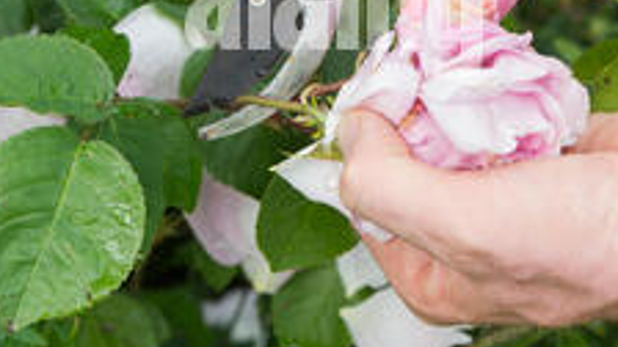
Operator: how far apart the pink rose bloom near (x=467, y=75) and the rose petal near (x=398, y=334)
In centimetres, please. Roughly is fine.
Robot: Close to 14 centimetres.
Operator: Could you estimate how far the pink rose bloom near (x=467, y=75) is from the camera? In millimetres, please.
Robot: Around 602 millimetres.
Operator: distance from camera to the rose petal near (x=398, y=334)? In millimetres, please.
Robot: The depth is 705 millimetres.
